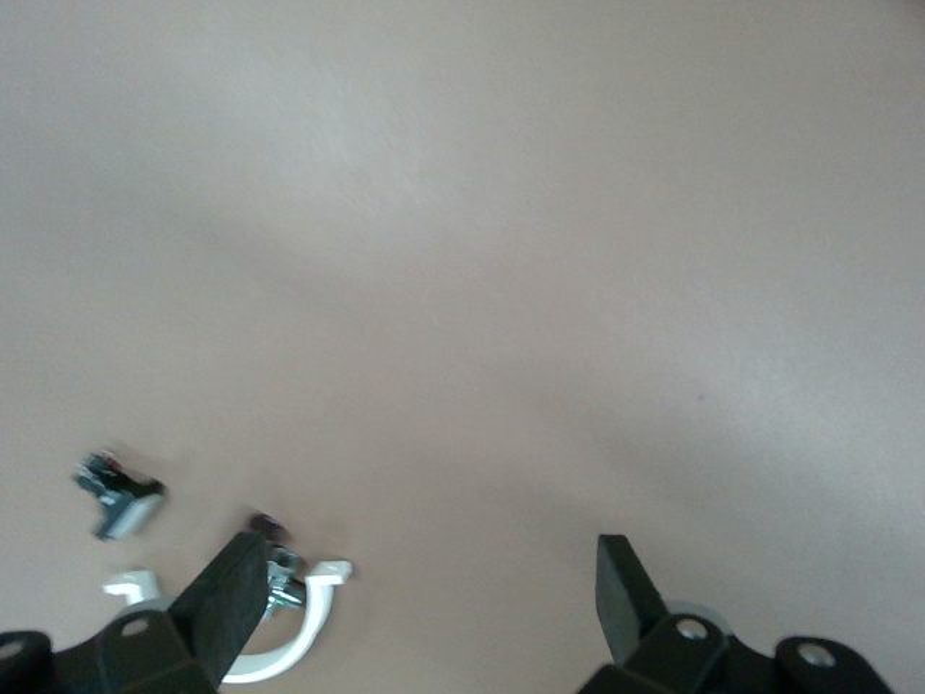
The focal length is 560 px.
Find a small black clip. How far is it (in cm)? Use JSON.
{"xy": [116, 493], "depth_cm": 44.5}
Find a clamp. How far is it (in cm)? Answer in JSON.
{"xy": [318, 609], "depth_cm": 43.7}
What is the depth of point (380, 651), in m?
0.461
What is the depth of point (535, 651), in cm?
45.0
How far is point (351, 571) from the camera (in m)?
0.453
